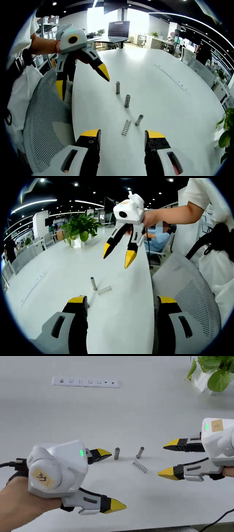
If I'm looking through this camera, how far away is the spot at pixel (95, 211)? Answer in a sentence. From the lens, the spot at pixel (95, 211) is about 4.851 meters away.
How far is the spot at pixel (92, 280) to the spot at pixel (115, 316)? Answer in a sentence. The spot at pixel (92, 280) and the spot at pixel (115, 316) sit about 0.131 meters from each other.
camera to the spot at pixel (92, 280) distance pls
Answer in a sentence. The spot at pixel (92, 280) is at a depth of 0.234 meters.
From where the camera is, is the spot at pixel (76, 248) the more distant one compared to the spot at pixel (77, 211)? no
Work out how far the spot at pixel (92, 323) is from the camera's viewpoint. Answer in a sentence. The spot at pixel (92, 323) is at a depth of 0.158 meters.
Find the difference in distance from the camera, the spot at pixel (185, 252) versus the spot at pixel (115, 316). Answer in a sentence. The depth of the spot at pixel (185, 252) exceeds that of the spot at pixel (115, 316) by 1.591 meters.
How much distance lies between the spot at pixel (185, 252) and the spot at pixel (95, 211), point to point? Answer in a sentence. The vector from the spot at pixel (185, 252) to the spot at pixel (95, 211) has a length of 6.287 meters.
